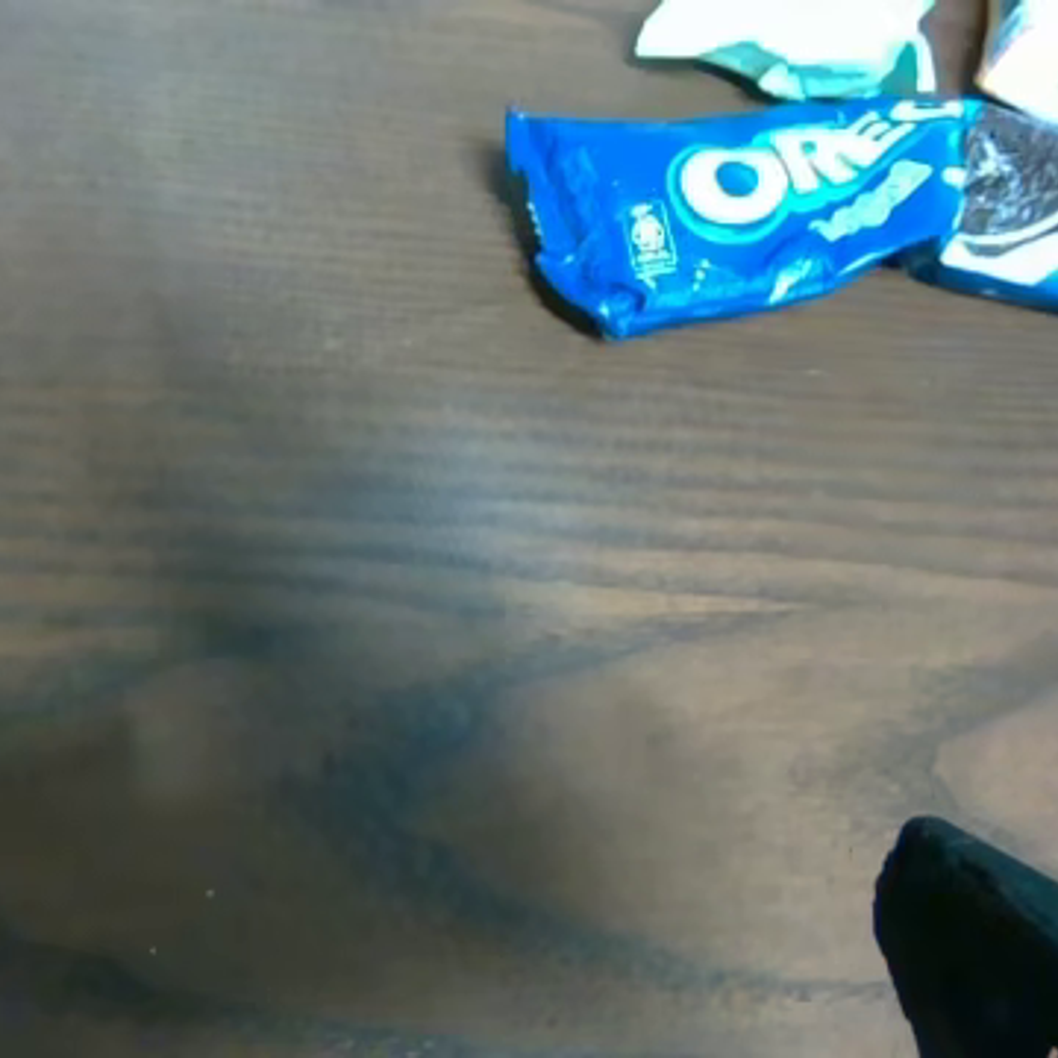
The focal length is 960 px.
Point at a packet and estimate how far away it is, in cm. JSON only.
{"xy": [818, 48], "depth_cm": 25.3}
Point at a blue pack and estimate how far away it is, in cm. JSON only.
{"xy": [709, 218], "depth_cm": 21.6}
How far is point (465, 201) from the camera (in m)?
0.237
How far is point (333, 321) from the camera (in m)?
0.216
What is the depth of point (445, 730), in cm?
18.1
